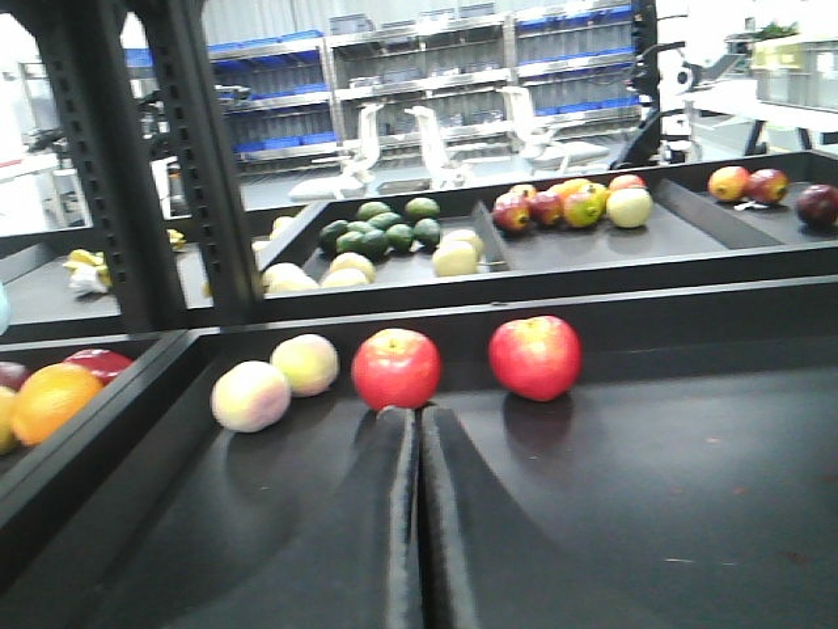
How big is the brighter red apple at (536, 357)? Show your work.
Physical size ≈ 9.9 cm
Endpoints: (489, 357), (580, 357)
Size in pixels = 580 - 489 = 91 px
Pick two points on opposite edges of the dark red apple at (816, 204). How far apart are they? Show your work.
Physical size ≈ 7.8 cm
Endpoints: (816, 184), (816, 228)
Size in pixels = 228 - 184 = 44 px
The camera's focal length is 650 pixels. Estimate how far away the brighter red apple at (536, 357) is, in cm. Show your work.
Depth = focal length * physical size / size in pixels = 650 * 9.9 / 91 = 70.7 cm
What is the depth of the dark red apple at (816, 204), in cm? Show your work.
Depth = focal length * physical size / size in pixels = 650 * 7.8 / 44 = 115.2 cm
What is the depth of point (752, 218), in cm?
126.0
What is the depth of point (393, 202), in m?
1.591
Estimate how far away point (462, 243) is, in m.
1.068
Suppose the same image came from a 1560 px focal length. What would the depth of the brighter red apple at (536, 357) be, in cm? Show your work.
Depth = focal length * physical size / size in pixels = 1560 * 9.9 / 91 = 169.7 cm
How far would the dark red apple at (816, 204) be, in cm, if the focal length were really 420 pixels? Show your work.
Depth = focal length * physical size / size in pixels = 420 * 7.8 / 44 = 74.5 cm
